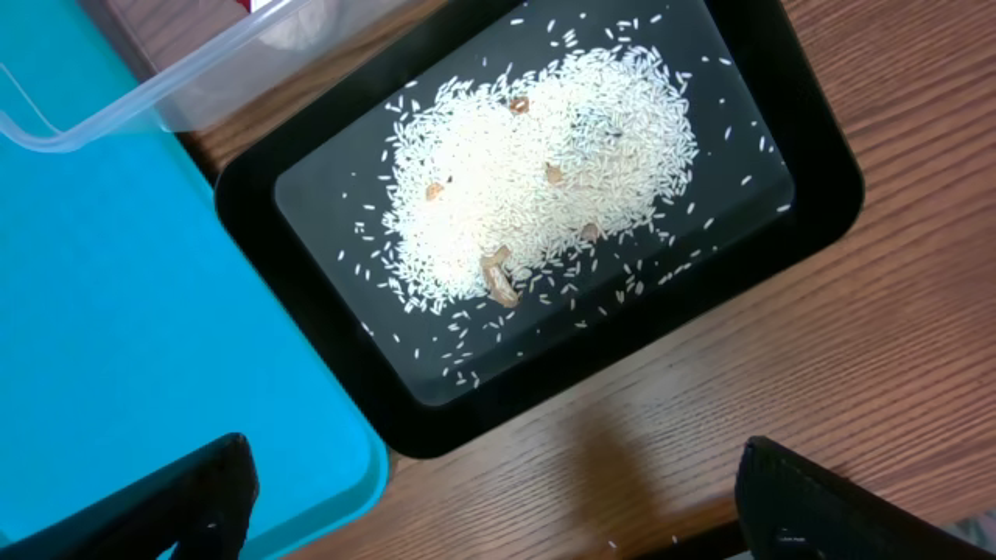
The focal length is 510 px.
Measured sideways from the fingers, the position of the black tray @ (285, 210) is 12.1 centimetres left.
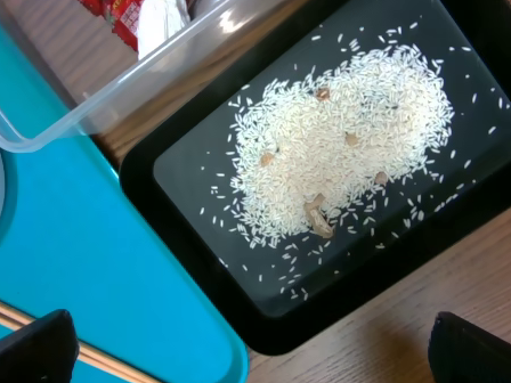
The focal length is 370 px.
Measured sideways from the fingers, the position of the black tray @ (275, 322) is 1.9 centimetres right.
